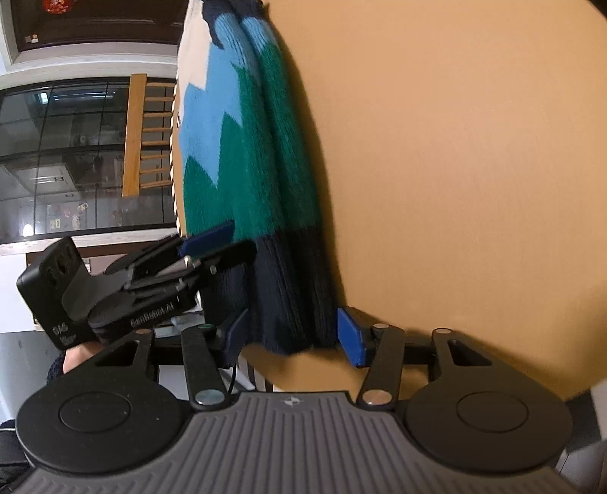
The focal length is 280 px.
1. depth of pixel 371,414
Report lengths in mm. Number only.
51
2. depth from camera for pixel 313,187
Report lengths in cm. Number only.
16.0
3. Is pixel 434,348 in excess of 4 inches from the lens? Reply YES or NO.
NO
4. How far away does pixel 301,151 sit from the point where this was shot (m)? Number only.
0.158
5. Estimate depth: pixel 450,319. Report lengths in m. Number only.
0.101
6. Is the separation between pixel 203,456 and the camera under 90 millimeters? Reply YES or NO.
YES
